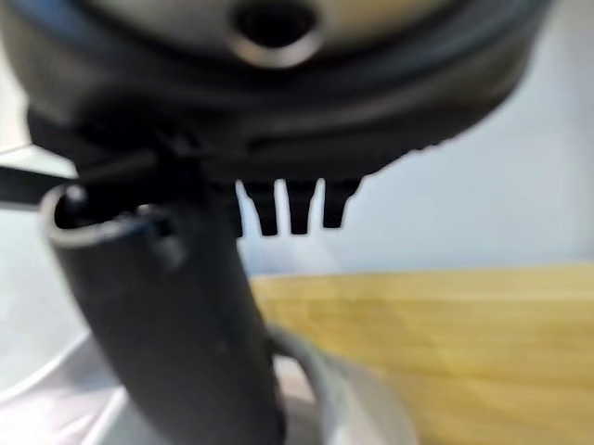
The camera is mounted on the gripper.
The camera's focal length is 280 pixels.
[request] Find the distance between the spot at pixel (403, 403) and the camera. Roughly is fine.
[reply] Depth: 19 cm.
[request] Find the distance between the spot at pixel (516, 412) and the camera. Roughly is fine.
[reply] Depth: 16 cm.
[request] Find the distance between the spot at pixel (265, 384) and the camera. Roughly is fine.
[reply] Depth: 9 cm.
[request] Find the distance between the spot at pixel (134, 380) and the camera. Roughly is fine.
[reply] Depth: 7 cm.
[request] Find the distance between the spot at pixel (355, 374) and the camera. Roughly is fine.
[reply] Depth: 11 cm.
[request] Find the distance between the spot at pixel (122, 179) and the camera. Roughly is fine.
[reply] Depth: 6 cm.
